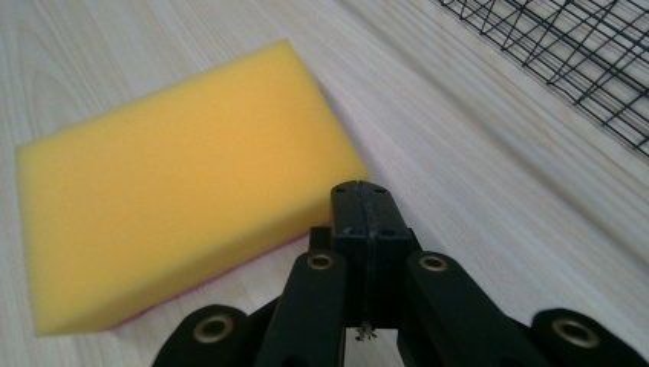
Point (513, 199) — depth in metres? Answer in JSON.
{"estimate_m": 0.128}
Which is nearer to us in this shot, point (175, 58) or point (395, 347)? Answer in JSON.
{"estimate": "point (395, 347)"}
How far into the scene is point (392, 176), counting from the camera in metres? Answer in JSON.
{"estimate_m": 0.136}
